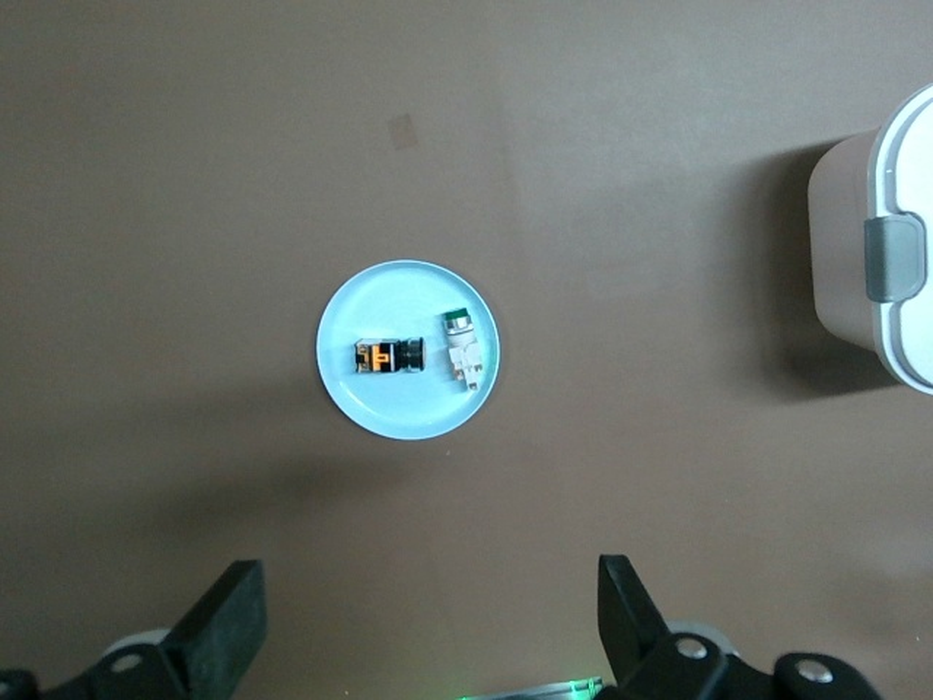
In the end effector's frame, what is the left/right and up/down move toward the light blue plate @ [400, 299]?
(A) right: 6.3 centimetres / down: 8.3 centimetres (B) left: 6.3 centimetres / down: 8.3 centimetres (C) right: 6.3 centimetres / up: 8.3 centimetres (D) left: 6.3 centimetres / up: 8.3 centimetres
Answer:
D
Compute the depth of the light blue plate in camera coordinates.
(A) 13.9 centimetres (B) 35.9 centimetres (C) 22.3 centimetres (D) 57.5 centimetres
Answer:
D
